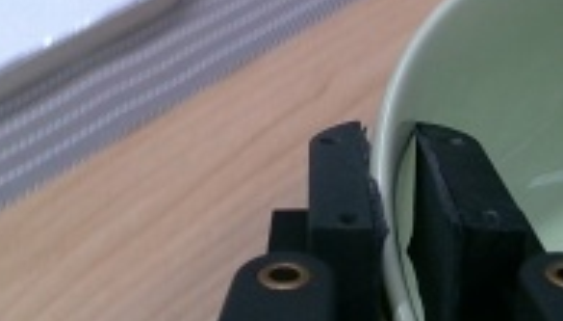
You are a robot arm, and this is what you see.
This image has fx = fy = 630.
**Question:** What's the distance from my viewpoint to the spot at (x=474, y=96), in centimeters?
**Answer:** 12.2cm

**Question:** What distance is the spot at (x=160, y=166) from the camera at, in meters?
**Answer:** 0.243m

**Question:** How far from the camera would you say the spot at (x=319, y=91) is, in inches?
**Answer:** 10.1in

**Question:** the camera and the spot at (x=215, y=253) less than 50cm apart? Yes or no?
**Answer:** yes

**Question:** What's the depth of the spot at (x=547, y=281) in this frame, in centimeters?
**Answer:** 6.6cm

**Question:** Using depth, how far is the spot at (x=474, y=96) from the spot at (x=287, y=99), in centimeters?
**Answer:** 13.8cm

